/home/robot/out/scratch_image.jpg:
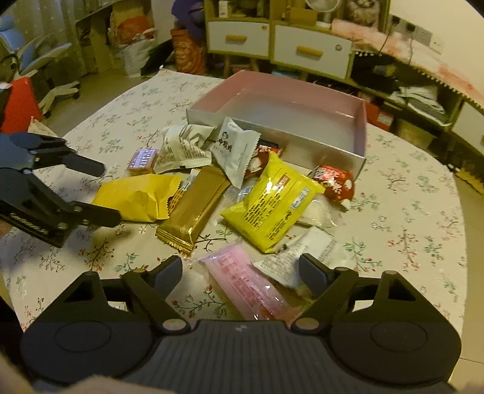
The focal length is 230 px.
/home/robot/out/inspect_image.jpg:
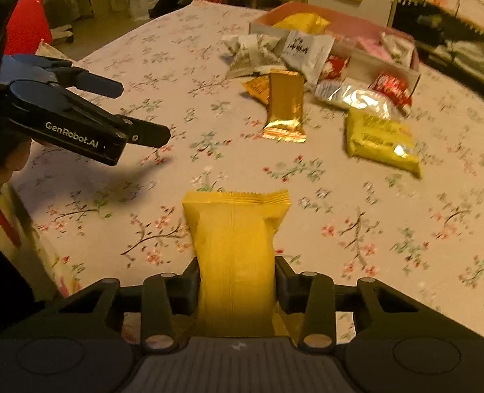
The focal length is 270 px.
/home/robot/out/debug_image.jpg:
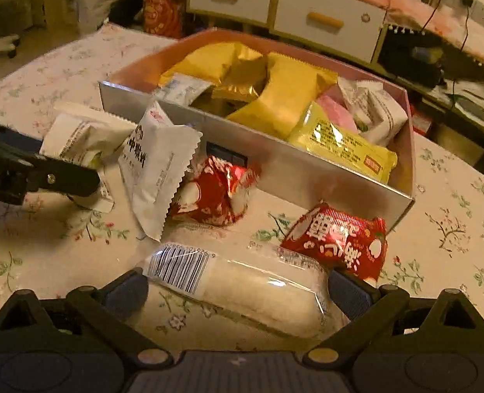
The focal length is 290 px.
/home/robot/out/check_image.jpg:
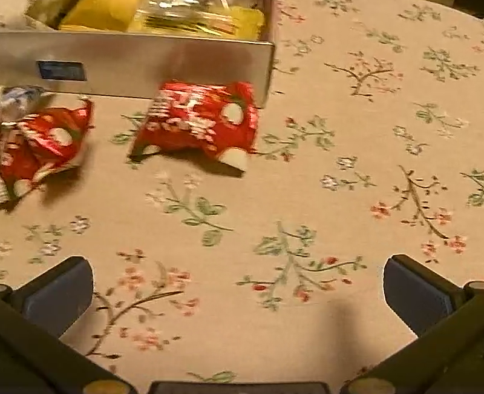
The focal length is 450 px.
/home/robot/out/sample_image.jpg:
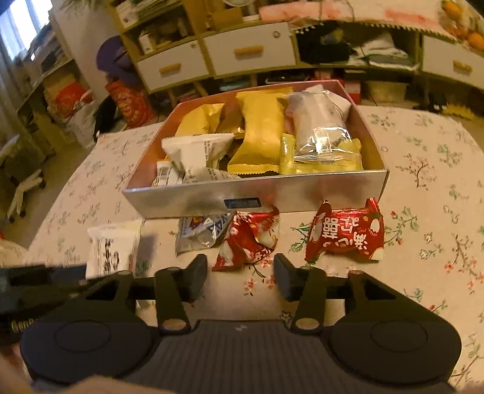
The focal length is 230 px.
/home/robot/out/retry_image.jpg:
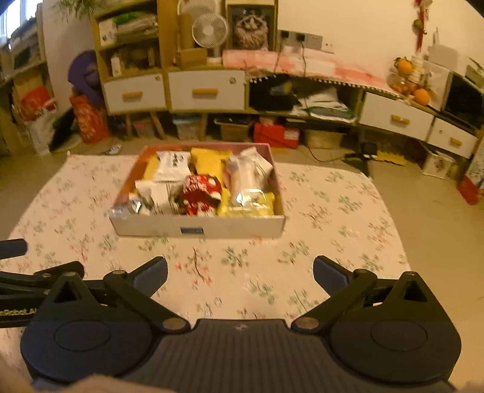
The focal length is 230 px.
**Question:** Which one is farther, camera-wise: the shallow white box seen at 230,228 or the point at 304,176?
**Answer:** The point at 304,176 is the farther one.

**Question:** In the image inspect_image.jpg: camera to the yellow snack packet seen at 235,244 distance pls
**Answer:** 12.7 cm or so.

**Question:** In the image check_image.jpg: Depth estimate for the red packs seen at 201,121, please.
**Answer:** Close to 21.3 cm.

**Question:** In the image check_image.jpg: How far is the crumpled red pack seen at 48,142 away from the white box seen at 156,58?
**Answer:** Roughly 8.2 cm.

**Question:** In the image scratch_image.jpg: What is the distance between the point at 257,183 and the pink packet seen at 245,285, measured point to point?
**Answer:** Somewhere around 9.2 cm.

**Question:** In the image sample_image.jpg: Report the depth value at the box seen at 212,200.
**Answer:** Maybe 20.3 cm.

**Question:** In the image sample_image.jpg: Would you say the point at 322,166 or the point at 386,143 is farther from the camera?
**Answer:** It would be the point at 386,143.

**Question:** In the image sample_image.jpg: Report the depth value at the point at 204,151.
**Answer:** Maybe 20.6 cm.

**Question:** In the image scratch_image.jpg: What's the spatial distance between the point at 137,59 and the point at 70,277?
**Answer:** 169.3 cm or so.

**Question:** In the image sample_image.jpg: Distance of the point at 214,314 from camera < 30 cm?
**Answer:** Yes

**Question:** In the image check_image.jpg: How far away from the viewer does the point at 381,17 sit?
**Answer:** Looks like 34.5 cm.

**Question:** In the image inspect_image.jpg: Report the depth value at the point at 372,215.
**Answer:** Close to 20.1 cm.

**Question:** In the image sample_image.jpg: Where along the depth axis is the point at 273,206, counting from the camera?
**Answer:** It's roughly 19.7 cm from the lens.

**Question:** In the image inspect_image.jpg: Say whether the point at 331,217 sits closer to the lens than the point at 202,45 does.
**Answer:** Yes

